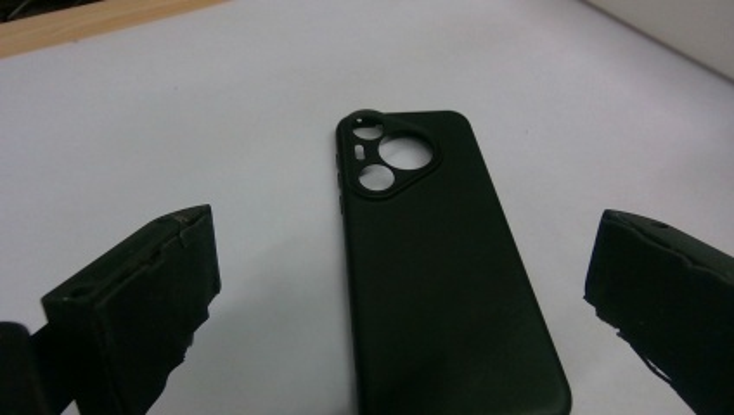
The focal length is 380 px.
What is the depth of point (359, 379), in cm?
13.7
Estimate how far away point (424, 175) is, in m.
0.189
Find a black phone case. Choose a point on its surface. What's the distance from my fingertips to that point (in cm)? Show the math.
Where the fingertips would meet: at (400, 214), depth ≈ 11.2 cm
Black phone case: at (457, 358), depth ≈ 13.9 cm
Ahead = object depth - fingertip depth = 13.9 - 11.2 = 2.7 cm
Right of the fingertips ≈ 2.4 cm
Down from the fingertips ≈ 5.4 cm
Total distance = √(ahead² + right² + down²) = √(2.7² + 2.4² + 5.4²) = 6.5 cm
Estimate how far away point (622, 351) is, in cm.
15.2
